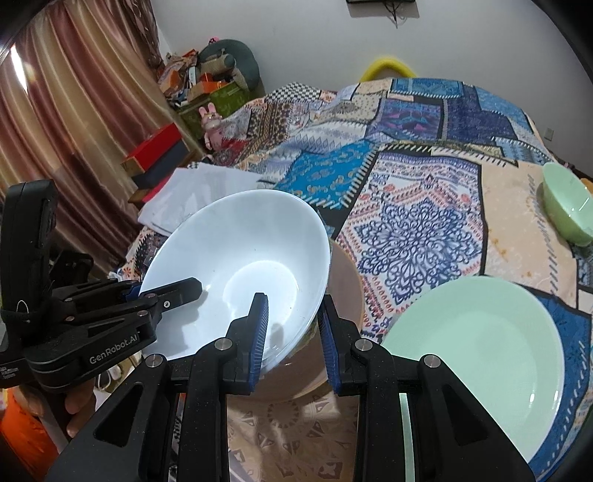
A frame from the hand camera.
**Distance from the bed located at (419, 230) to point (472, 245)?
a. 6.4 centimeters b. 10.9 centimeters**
a

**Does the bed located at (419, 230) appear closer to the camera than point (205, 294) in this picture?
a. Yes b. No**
b

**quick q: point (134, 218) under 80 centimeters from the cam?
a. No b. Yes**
a

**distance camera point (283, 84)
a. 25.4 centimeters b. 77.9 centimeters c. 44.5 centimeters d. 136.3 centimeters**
d

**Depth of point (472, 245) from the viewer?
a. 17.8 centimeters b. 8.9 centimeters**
a

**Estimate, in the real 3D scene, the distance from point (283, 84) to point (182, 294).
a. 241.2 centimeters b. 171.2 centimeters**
b

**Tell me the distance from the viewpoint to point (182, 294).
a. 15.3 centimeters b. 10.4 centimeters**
a

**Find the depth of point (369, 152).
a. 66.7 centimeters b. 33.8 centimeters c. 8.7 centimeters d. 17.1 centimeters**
b

